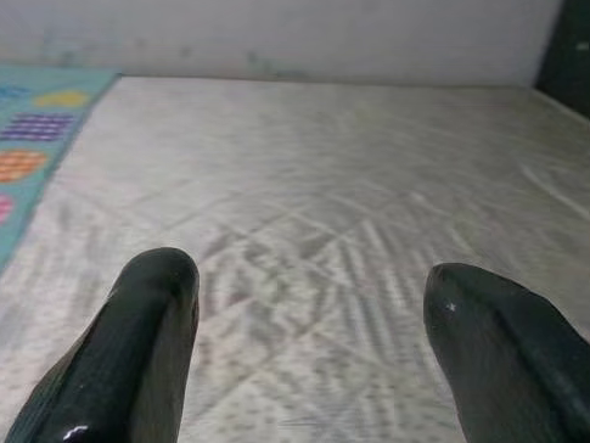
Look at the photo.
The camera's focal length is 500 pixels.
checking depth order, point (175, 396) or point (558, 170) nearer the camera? point (175, 396)
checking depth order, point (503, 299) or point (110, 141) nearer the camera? point (503, 299)
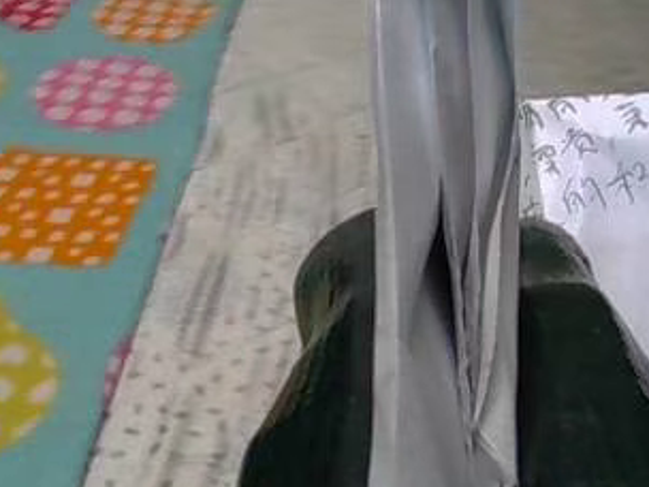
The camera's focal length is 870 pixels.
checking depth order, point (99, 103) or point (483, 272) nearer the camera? point (483, 272)
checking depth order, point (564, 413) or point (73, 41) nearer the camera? point (564, 413)
